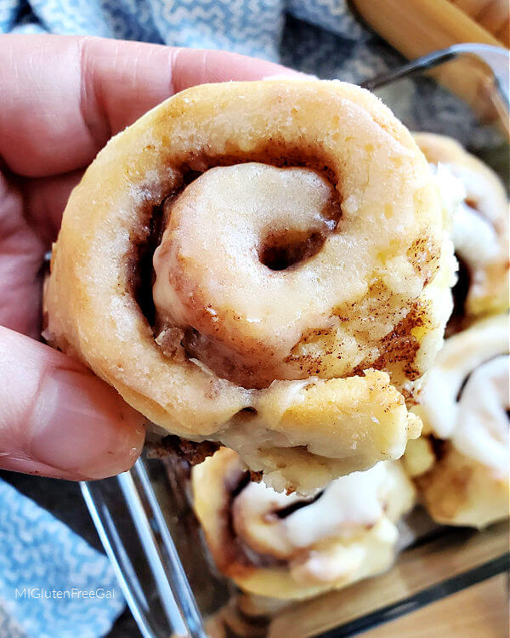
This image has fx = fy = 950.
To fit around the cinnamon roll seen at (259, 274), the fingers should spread 0.07 metres.
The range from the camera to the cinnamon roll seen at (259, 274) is 0.15 metres.
